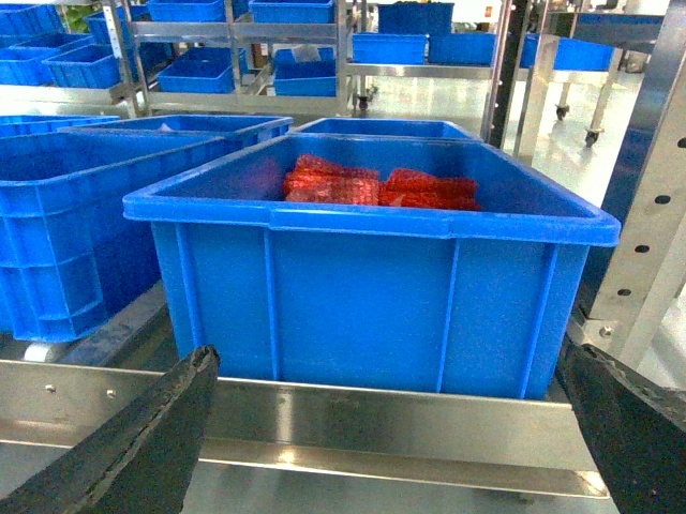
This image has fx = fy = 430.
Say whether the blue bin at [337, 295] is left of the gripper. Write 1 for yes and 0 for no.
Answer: 1
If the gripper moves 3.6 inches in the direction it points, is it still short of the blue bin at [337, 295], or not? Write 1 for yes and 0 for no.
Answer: 1
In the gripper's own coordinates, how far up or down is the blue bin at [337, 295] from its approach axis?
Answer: 4.5 inches down
